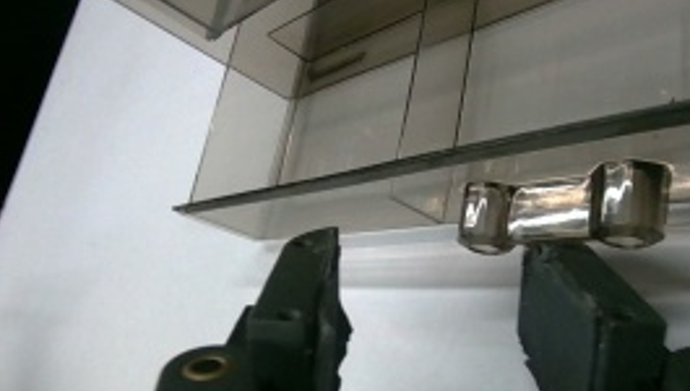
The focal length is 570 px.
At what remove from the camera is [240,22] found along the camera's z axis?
171mm

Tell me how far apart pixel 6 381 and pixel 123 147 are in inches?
6.63

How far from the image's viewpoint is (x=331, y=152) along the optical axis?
17.9cm

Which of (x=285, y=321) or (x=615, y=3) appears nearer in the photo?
(x=285, y=321)

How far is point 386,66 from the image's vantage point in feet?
0.56

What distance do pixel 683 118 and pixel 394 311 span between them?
0.09 m

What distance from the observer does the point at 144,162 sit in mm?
303

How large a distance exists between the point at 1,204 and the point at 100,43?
20.5 cm

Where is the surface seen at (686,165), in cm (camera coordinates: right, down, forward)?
(5.3, -0.5, 8.5)

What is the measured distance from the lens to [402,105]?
161mm

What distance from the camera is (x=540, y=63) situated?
0.13m

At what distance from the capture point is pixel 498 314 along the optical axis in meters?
0.11

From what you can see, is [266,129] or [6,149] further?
[6,149]

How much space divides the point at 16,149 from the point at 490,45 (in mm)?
554

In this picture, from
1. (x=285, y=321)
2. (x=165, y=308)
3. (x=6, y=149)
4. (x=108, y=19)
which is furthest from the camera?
(x=6, y=149)

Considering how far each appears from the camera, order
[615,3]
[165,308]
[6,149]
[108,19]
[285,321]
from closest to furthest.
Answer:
[285,321]
[615,3]
[165,308]
[108,19]
[6,149]

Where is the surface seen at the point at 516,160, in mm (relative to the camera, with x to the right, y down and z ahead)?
(25, -5, 81)

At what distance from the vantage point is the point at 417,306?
0.13m

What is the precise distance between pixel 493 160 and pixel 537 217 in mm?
11

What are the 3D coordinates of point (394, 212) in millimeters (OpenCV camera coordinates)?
(12, 4, 131)

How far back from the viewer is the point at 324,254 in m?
0.09

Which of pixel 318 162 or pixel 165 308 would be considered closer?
pixel 318 162

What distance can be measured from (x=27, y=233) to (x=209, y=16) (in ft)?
1.15
